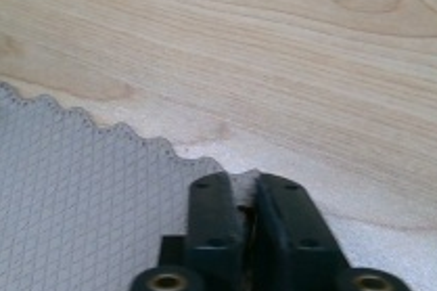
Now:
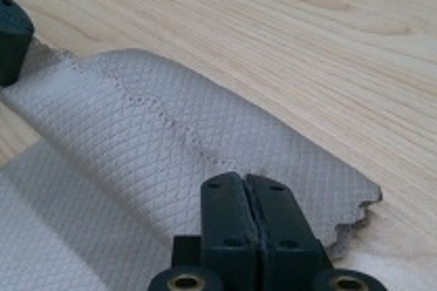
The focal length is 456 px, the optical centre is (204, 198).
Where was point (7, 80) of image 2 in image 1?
moved
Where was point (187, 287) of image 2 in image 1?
on the gripper
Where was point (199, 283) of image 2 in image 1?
on the gripper
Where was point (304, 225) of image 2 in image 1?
on the gripper
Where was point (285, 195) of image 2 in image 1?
on the gripper
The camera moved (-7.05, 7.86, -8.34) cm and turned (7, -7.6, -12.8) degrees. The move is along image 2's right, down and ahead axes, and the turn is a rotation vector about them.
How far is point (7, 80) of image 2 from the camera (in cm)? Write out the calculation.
In image 1: it moved, so can't triangulate
Estimated depth: about 14.7 cm
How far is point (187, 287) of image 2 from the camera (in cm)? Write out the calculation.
In image 1: it moves with the camera, so can't triangulate
Estimated depth: about 6.9 cm
